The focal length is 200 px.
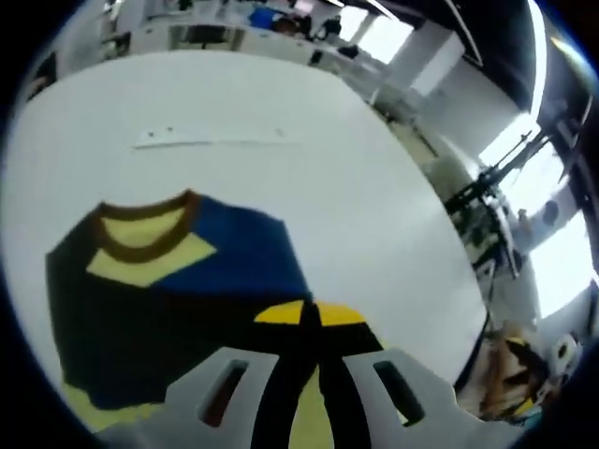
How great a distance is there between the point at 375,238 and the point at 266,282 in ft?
0.635

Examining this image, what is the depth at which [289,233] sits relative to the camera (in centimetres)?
24.4

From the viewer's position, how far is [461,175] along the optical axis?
1449 millimetres

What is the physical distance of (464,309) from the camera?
32.8 cm

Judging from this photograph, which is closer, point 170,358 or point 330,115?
point 170,358

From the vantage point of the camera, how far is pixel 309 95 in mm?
501

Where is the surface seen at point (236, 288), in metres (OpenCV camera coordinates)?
(-0.069, 0.067, 0.176)

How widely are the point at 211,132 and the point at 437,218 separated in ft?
1.817

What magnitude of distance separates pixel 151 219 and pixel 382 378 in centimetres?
23.7

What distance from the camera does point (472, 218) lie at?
148.1 centimetres

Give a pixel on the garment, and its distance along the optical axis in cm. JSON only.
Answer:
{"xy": [178, 290], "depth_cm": 15.0}

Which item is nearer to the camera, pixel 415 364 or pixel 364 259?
pixel 415 364

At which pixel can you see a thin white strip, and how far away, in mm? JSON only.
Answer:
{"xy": [208, 140], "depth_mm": 262}

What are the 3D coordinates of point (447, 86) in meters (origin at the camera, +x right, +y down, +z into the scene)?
(3.219, -3.054, 2.924)

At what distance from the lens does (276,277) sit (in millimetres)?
200

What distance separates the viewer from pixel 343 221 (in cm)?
29.5

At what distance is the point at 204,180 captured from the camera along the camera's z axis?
0.228 m

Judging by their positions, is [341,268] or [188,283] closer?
[188,283]

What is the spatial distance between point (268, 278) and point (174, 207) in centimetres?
13.2
